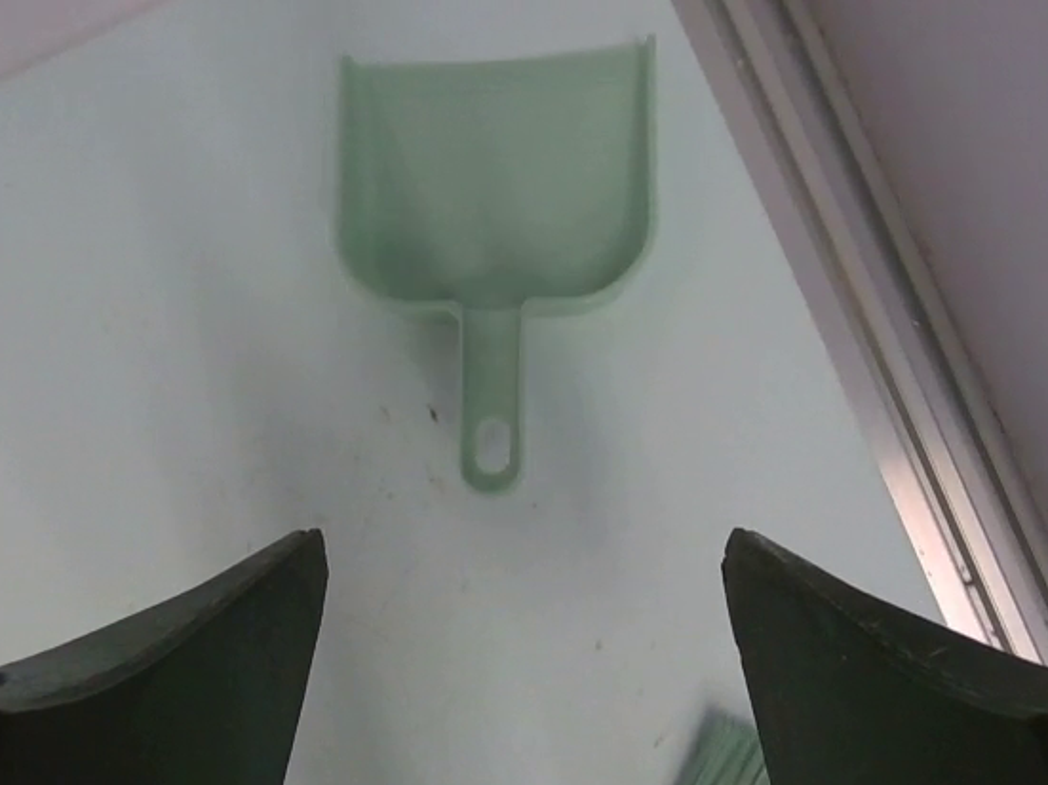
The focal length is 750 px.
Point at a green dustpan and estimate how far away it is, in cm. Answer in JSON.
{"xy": [497, 189], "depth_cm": 34.3}
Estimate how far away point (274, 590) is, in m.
0.121
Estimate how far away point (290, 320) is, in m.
0.349
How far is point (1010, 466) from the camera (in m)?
0.342
